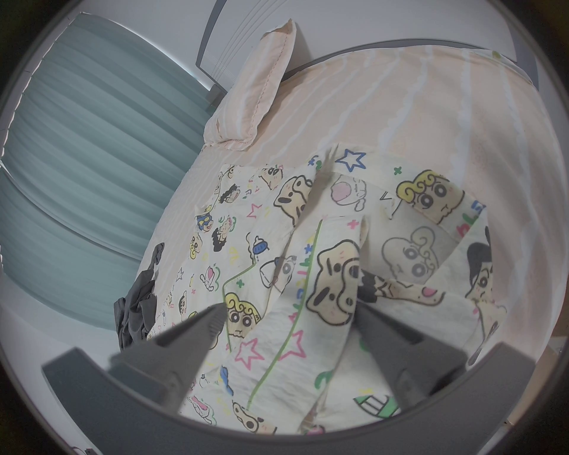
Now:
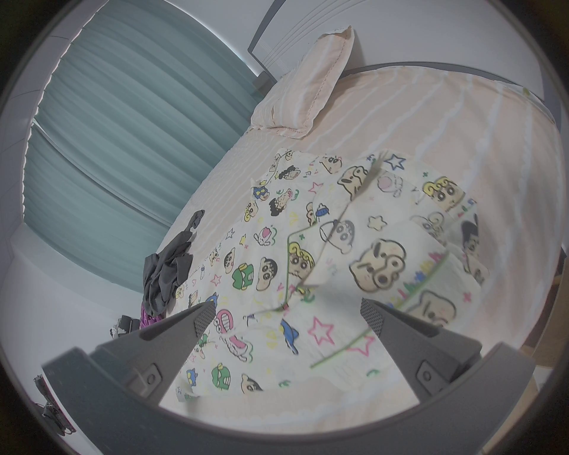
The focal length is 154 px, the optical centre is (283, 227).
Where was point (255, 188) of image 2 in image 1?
[199, 217]
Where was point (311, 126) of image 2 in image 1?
[255, 133]
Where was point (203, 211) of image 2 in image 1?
[162, 245]
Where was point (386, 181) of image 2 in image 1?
[343, 189]
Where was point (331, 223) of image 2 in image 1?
[272, 263]
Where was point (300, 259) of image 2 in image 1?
[241, 314]
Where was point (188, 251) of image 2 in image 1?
[153, 292]
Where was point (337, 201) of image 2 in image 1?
[276, 231]
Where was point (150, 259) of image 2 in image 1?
[118, 304]
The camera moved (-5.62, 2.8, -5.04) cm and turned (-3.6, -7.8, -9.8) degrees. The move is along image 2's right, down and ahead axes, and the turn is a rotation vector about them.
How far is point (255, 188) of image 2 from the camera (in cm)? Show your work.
Same point in image 1: (199, 217)
Lens distortion: too large to triangulate
Depth ≈ 35.7 cm
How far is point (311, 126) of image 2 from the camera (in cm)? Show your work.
Same point in image 1: (255, 133)
Lens distortion: too large to triangulate
Depth ≈ 36.7 cm
